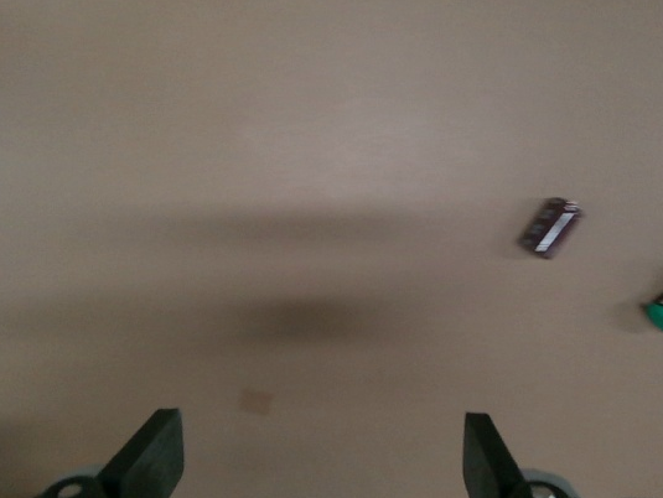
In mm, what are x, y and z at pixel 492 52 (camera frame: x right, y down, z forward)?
(142, -173, 412)

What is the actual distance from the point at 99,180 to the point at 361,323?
270 mm

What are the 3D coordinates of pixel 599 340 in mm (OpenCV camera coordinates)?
(259, 88, 447)

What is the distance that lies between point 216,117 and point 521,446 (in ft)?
1.407

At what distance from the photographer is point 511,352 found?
0.451 m

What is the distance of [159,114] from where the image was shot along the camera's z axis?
1.408ft

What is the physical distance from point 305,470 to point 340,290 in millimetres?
186

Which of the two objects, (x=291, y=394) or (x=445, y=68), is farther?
(x=291, y=394)

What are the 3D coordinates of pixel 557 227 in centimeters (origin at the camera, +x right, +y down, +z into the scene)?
(19.8, -1.9, 40.9)

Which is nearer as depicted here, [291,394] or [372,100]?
[372,100]

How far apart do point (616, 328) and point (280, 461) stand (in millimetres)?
352

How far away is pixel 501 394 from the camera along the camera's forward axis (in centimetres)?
45.8

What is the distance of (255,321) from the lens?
1.489 ft

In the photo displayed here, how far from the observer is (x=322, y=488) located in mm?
477

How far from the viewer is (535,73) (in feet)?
1.356

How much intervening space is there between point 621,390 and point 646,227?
0.534ft

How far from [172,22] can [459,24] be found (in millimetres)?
248

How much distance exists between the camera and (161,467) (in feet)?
0.448

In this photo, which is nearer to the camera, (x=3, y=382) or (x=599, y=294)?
(x=599, y=294)

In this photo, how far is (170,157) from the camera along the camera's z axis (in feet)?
1.425

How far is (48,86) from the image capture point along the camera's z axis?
0.429 m
